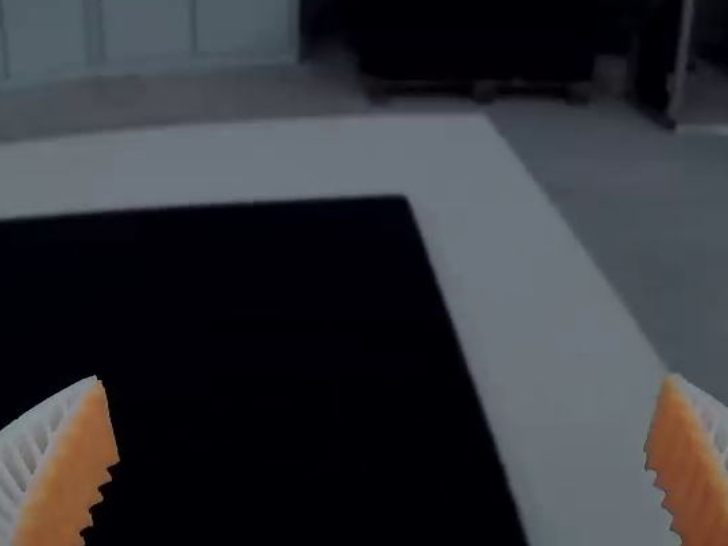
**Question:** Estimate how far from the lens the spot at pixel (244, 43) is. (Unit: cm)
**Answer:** I'd estimate 323.7 centimeters.

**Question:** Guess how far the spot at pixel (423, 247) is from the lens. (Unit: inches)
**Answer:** Estimated at 29.8 inches.

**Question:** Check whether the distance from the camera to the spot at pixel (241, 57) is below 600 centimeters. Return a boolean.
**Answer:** true

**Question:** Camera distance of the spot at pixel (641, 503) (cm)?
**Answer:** Roughly 49.8 centimeters from the viewpoint.

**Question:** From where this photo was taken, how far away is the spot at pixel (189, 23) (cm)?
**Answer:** I'd estimate 314.0 centimeters.

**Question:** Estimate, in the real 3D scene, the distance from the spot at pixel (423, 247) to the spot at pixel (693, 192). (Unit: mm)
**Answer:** I get 2175 millimeters.

